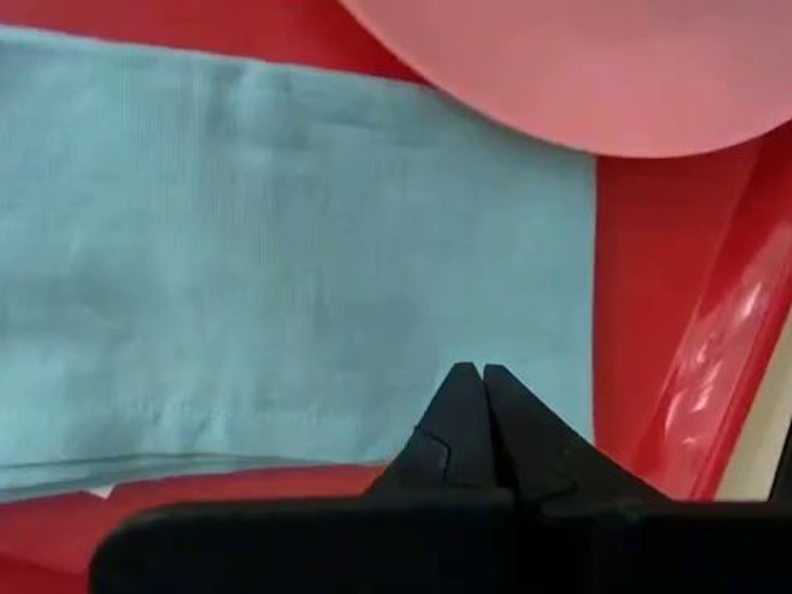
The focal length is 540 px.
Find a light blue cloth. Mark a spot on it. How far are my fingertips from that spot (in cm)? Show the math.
Where the fingertips would meet: pixel (490, 394), depth ≈ 11.0 cm
Light blue cloth: pixel (230, 238), depth ≈ 15.3 cm
Forward = object depth − fingertip depth = 15.3 − 11.0 = 4.3 cm
Right of the fingertips ≈ -7.1 cm
Down from the fingertips ≈ -3.7 cm
Total distance = √(forward² + right² + down²) = √(4.3² + (-7.1)² + (-3.7)²) = 9.1 cm
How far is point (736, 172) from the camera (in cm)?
20.6
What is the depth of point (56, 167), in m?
0.139
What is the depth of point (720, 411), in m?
0.195
